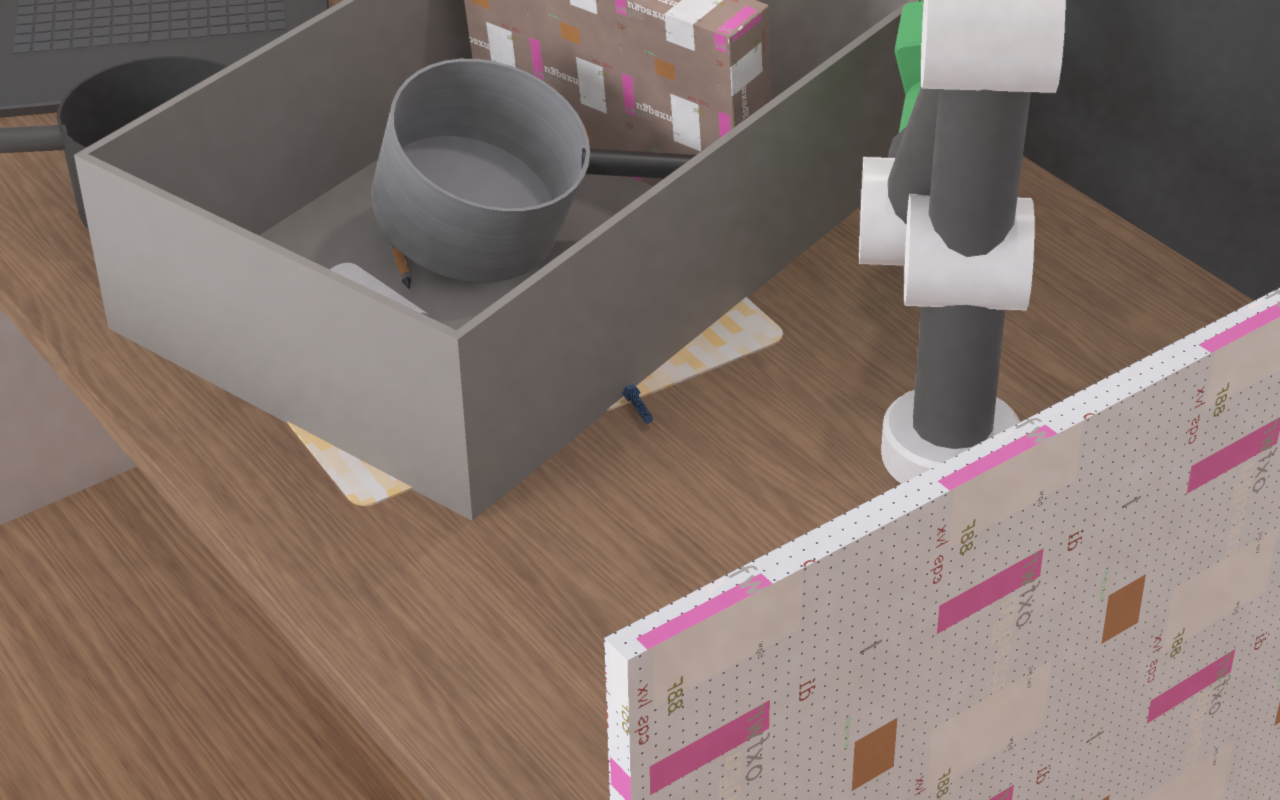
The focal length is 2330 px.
camera range to the pot seen at x=487, y=161 ... 2.04 m
the bolt seen at x=637, y=402 depth from viewpoint ... 1.83 m
closest between the spot at x=289, y=307 and the spot at x=22, y=74 ... the spot at x=289, y=307
z offset the box seen at x=637, y=64 from the spot at x=1193, y=573 ... 0.50 m
